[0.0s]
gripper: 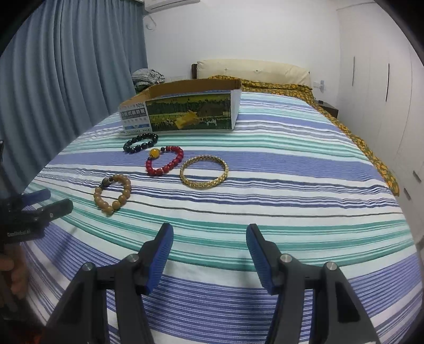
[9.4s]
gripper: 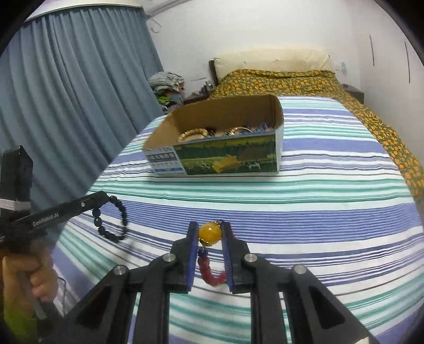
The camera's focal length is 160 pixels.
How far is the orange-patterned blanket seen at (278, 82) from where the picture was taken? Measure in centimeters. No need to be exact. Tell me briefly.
About 153cm.
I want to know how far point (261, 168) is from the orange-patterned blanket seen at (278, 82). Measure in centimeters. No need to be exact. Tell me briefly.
Around 187cm.
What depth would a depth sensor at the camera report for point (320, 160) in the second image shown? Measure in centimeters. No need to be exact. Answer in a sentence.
Its depth is about 26cm.
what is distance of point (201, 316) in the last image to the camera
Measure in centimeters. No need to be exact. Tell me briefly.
Close to 14cm.
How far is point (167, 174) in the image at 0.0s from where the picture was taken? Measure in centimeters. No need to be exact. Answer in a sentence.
It's roughly 23cm from the lens.
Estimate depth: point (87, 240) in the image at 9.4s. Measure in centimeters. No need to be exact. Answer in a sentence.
The camera is 28cm from point (87, 240) in the image at 9.4s.
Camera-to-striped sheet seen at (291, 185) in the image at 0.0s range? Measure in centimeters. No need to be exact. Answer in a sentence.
The striped sheet seen at (291, 185) in the image at 0.0s sits about 19cm away.
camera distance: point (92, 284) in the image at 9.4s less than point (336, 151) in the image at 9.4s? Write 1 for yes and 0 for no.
1
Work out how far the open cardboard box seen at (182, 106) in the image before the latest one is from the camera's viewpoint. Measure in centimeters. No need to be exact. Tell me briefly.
Looks like 30cm.
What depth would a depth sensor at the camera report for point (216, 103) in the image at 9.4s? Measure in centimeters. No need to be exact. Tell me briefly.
About 40cm.
